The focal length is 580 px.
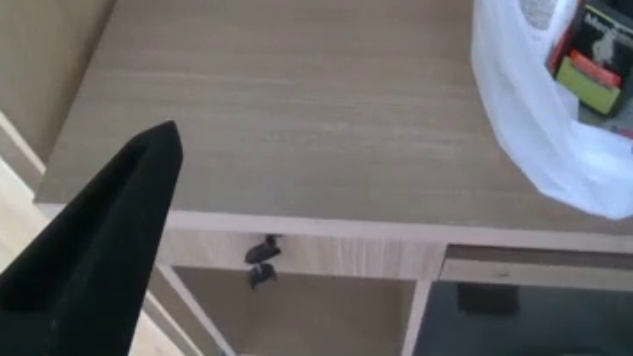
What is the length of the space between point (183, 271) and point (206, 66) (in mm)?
260

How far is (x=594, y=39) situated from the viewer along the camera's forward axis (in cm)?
41.6

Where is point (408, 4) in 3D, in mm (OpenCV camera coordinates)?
(84, -161, 541)

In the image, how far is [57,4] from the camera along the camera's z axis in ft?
1.59

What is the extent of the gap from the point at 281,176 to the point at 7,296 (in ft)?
1.18

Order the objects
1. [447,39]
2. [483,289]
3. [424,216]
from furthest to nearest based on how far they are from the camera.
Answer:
[483,289] > [447,39] > [424,216]

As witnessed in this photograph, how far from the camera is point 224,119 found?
47.8cm

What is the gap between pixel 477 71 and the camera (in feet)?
1.48

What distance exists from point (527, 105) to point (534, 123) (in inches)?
0.50

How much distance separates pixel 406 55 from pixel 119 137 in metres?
0.25

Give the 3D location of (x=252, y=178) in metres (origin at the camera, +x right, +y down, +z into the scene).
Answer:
(-0.049, 0.000, 0.447)

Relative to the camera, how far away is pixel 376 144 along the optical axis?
1.501 ft

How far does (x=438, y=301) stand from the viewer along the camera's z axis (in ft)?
3.64

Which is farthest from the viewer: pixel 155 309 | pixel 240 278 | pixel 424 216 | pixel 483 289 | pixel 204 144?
pixel 483 289

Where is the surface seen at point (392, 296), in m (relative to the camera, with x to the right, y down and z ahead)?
(0.127, 0.201, 1.000)

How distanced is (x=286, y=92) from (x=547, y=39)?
20.8 cm

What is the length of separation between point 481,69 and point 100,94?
1.012 ft

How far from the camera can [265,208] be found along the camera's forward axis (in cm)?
43.1

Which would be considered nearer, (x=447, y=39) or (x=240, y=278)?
(x=447, y=39)

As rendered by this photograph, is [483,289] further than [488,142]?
Yes

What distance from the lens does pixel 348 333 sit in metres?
0.97

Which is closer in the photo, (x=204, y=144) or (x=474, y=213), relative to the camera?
(x=474, y=213)

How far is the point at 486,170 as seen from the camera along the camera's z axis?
44.0 centimetres
